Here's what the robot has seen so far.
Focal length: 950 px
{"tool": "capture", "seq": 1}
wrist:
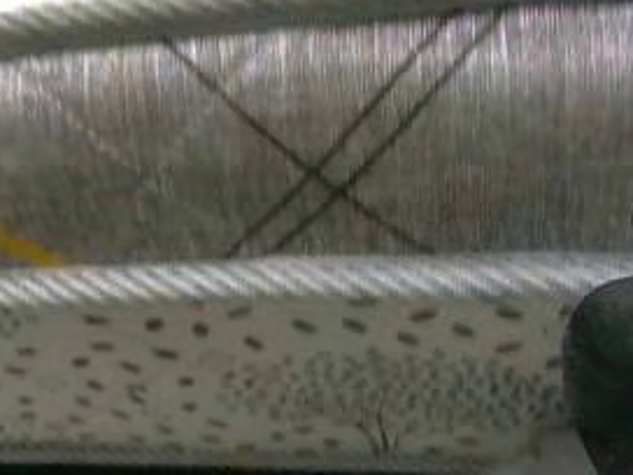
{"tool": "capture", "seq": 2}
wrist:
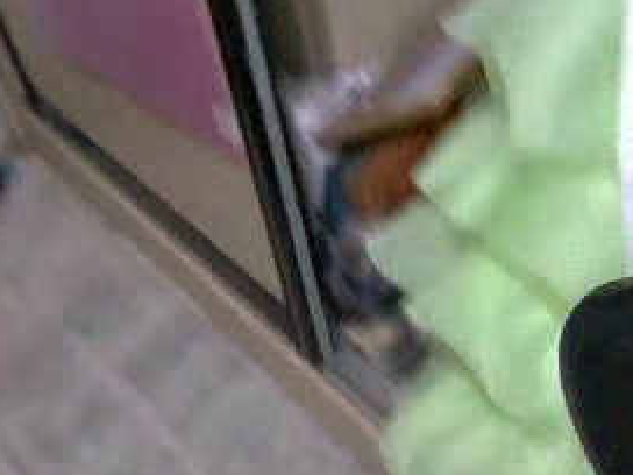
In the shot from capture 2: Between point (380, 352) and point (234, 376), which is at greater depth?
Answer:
point (234, 376)
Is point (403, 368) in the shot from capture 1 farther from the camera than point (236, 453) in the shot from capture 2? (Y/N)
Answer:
N
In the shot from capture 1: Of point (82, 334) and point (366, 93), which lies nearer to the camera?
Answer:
point (366, 93)
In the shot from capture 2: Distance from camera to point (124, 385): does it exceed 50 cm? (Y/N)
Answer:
Y
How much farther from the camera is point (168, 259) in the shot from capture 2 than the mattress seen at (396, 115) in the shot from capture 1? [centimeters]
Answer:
98.2 cm
